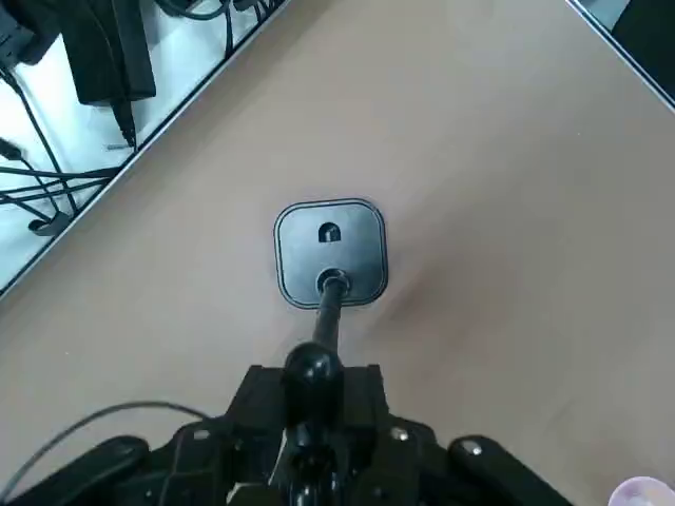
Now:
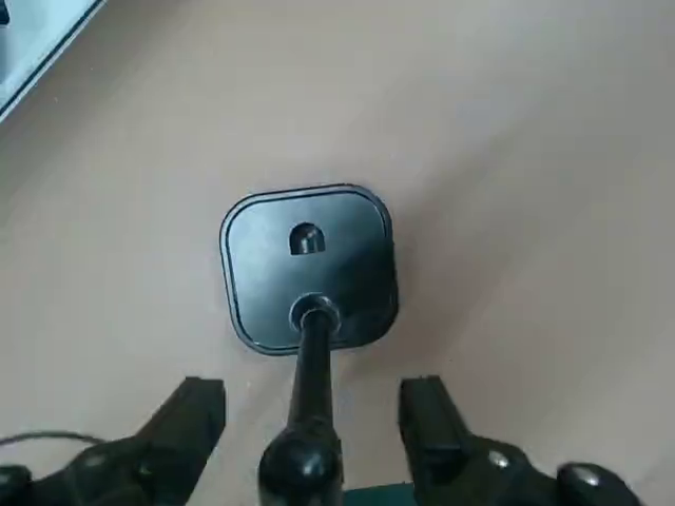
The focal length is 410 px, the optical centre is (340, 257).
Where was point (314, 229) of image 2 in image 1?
[334, 226]
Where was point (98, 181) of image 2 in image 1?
[197, 192]
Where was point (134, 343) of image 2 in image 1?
[213, 298]
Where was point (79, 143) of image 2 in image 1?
[187, 167]
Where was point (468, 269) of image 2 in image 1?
[436, 258]
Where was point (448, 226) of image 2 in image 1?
[423, 228]
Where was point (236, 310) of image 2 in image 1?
[282, 277]
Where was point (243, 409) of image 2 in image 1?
[281, 346]
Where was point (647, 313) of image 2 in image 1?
[560, 293]
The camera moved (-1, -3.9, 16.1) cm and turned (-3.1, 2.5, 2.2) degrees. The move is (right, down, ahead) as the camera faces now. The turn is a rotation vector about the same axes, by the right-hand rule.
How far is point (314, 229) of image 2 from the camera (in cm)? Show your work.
In image 1: (334, 226)
Lens distortion: small
Corrected for the turn = (334, 226) rotated by (3.1, -2.5, -2.2) degrees = (314, 204)
Shift in y = 204 − 229 = -25 px
Pixels from centre = 204 − 257 = -53 px
Depth = (focal length × move down − pixels from centre × move ahead) / shift = (410 × (-3.9) − (-53) × 16.1) / (-25) = (-1599 − (-853.3)) / (-25) = -745.7 / (-25) = 29.8 cm
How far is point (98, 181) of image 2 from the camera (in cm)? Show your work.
In image 1: (197, 192)
Lens distortion: small
Corrected for the turn = (197, 192) rotated by (3.1, -2.5, -2.2) degrees = (172, 174)
Shift in x = 172 − 98 = 74 px
Pixels from centre = 172 − 340 = -168 px
Depth = (focal length × move right − pixels from centre × move ahead) / shift = (410 × (-1) − (-168) × 16.1) / 74 = (-410 − (-2704.8)) / 74 = 2294.8 / 74 = 31.0 cm
